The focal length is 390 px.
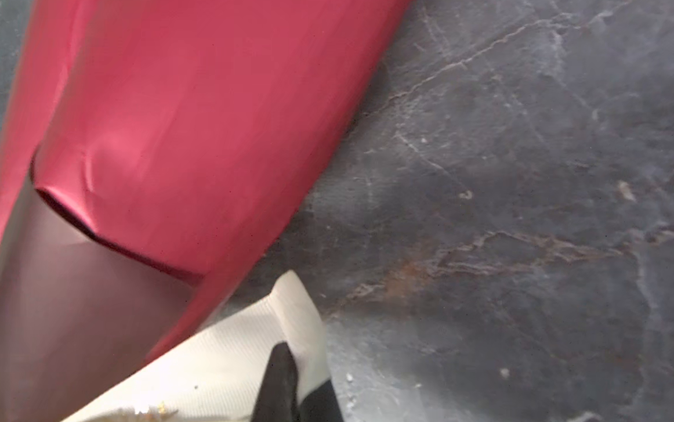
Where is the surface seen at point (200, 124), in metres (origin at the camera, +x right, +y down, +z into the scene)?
(-0.036, -0.022, 0.098)

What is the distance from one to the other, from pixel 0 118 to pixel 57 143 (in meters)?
0.172

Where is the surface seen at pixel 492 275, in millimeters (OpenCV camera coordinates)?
(46, 17, 129)

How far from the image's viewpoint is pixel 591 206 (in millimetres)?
120

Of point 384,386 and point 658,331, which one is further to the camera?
point 384,386

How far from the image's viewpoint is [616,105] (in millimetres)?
118

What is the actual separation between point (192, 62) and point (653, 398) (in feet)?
0.473

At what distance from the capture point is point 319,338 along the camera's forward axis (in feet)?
0.331

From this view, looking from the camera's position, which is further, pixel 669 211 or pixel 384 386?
pixel 384 386

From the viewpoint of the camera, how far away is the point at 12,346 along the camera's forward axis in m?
0.113

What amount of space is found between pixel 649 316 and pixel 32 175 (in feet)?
0.570

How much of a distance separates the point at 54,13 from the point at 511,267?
0.169m

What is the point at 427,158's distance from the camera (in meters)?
0.134

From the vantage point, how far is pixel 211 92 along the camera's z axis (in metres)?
0.096

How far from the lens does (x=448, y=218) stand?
0.133 metres

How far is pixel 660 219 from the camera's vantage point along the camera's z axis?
0.116 meters

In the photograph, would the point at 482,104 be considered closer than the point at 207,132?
No
